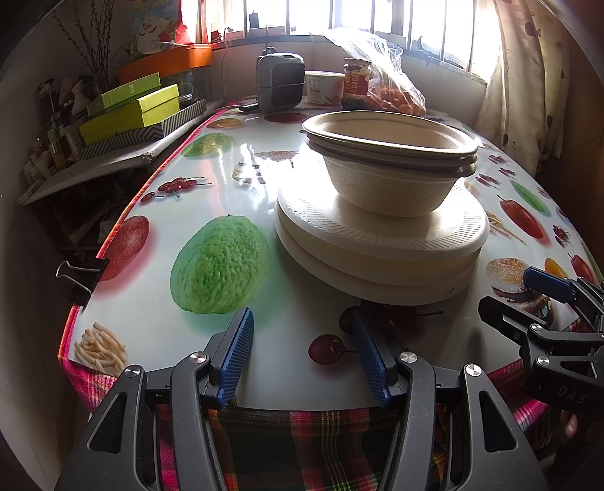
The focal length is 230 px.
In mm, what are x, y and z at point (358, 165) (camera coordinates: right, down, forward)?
(31, -48, 117)

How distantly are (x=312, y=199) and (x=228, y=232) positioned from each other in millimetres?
70

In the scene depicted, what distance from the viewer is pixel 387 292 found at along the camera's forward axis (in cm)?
12.2

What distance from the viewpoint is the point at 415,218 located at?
0.151 meters

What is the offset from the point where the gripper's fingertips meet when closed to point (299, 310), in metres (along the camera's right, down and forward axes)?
(0.000, -0.002, 0.001)

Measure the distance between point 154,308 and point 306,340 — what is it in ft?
0.333

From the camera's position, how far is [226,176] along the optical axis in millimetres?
235

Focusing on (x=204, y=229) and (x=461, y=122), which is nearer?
(x=204, y=229)

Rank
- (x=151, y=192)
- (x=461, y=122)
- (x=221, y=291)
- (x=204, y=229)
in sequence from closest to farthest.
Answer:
(x=221, y=291), (x=204, y=229), (x=151, y=192), (x=461, y=122)

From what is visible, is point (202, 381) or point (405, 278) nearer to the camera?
point (202, 381)

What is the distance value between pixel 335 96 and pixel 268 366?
0.592 metres

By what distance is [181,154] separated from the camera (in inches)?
11.30

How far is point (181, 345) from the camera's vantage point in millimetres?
114

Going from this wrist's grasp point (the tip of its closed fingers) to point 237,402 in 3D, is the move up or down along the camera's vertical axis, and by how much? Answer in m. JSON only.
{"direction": "down", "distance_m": 0.040}

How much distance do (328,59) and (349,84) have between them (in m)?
0.287

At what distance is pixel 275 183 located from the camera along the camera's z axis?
224 mm

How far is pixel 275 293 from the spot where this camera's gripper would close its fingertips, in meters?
0.021

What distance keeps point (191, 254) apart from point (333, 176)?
0.384ft

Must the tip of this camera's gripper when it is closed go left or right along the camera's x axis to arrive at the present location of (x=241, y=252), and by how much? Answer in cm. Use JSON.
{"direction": "left", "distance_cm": 4.2}

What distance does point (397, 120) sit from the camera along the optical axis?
183 mm

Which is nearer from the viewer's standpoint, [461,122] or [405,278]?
[405,278]

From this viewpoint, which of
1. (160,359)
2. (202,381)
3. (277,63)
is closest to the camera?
(202,381)

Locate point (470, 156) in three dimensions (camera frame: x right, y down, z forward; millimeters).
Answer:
(101, -57, 102)

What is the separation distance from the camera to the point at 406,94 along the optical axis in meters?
0.442

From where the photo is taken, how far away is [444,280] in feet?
0.393

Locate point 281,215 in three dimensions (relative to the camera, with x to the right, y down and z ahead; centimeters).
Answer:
(-1.4, -2.7, 16.0)

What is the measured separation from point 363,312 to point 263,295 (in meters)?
0.061
